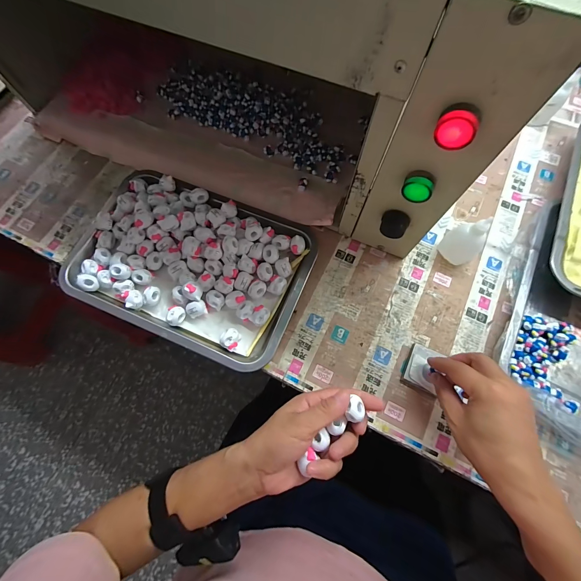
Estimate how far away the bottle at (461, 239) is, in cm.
37.6
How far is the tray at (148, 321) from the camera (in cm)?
39.0
